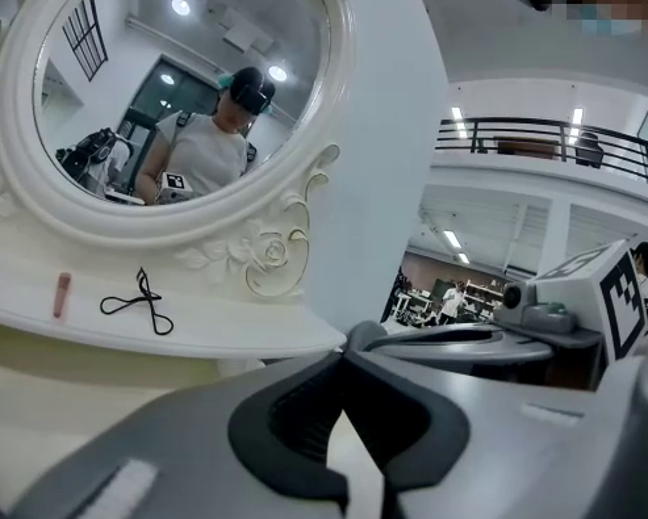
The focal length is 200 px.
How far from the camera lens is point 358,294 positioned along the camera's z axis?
0.60m

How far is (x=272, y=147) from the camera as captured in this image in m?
0.29

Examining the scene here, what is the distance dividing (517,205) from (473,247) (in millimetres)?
1817

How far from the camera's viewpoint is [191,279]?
261mm

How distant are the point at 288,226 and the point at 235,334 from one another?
195 mm

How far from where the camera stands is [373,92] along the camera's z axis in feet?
1.36

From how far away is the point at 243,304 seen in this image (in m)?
0.32

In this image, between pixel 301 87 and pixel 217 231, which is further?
pixel 301 87

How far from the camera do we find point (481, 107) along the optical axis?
2.35m

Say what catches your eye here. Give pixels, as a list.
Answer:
- oval mirror (178, 70)

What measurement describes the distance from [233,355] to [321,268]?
0.992 feet

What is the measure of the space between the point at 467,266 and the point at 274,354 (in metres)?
4.98

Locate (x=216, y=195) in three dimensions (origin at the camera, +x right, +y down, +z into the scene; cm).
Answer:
(-14.5, -8.5, 24.5)

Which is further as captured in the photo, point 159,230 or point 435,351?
point 159,230

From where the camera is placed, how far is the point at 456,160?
223.6 cm

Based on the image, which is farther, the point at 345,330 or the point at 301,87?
the point at 345,330

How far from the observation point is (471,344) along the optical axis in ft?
0.29

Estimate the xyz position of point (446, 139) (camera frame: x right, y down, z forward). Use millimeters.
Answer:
(1994, -2006, 2624)
